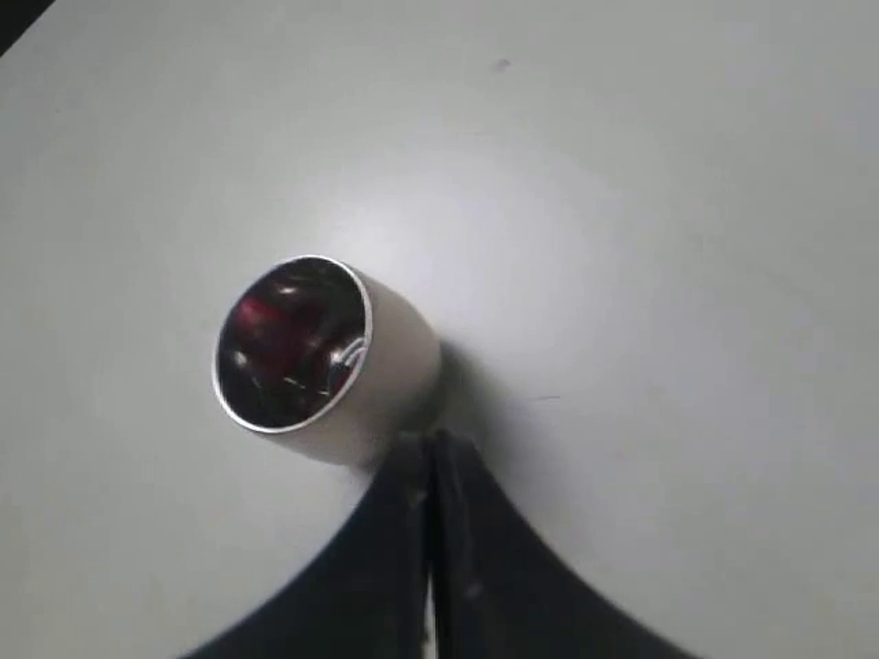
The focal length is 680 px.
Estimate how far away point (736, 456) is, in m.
0.24
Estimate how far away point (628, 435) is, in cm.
25.5
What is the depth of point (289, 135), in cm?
39.1
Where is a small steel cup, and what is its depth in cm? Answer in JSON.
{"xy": [327, 360], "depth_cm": 29.0}
